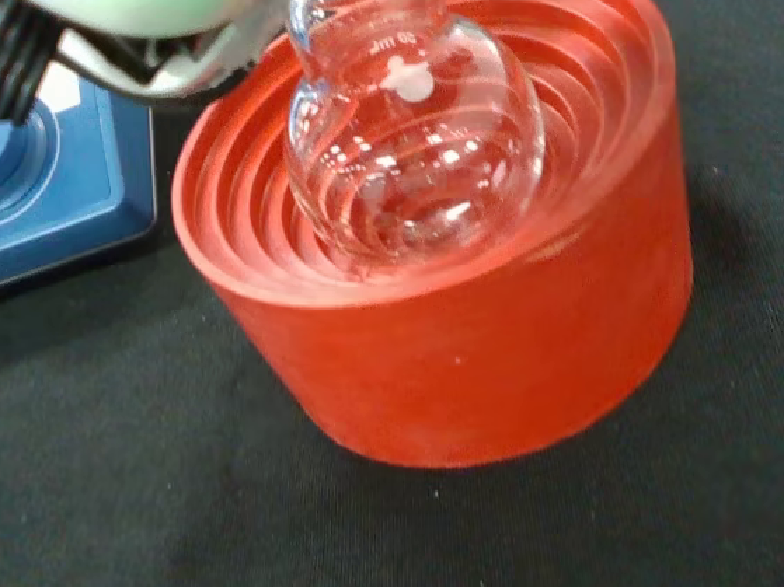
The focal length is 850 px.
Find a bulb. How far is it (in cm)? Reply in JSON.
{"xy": [414, 135], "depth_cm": 15.6}
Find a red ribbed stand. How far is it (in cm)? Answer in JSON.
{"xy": [483, 359], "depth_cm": 14.0}
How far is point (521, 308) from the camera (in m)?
0.133
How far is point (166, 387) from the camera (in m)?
0.207
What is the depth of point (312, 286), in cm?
15.5
